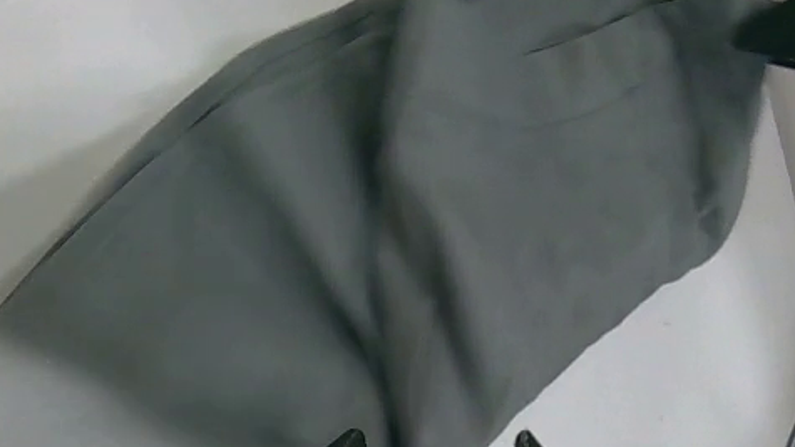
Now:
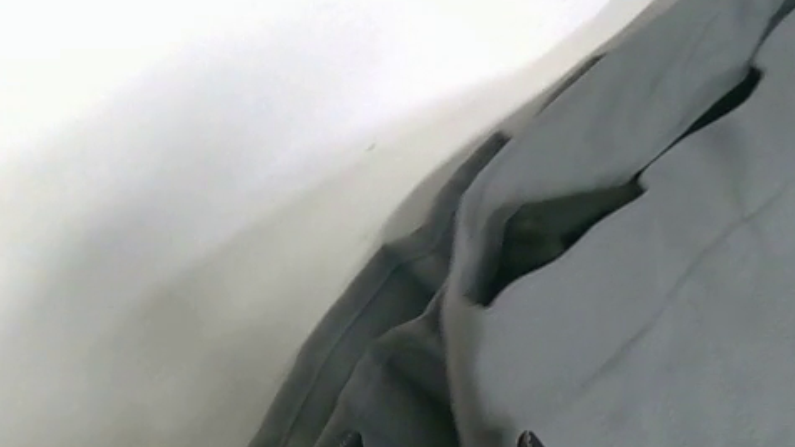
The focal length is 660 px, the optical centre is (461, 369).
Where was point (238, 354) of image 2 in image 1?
[240, 4]
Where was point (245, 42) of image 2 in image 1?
out of view
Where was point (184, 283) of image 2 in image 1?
out of view
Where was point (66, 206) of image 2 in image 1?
out of view
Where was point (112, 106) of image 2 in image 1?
out of view
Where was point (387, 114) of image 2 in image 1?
out of view
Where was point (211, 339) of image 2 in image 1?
out of view
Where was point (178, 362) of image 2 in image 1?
out of view
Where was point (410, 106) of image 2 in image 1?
out of view
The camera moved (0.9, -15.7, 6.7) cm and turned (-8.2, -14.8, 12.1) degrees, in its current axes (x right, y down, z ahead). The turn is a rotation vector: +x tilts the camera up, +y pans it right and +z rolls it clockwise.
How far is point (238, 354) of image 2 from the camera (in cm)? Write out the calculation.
In image 1: (240, 4)
Lens distortion: small
Without the rotation = (240, 4) rotated by (8.2, 14.8, -12.1) degrees = (325, -60)
Parallax in y = -60 - 354 = -414 px
Pixels from centre = -60 - 369 = -429 px
Depth = (focal length * move down - pixels from centre * move ahead) / parallax = (660 * (-15.7) - (-429) * 6.7) / (-414) = (-10362 - (-2874.3)) / (-414) = -7487.7 / (-414) = 18.1 cm
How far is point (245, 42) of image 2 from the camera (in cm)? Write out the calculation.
In image 1: out of view, so can't triangulate
Depth: about 18.7 cm
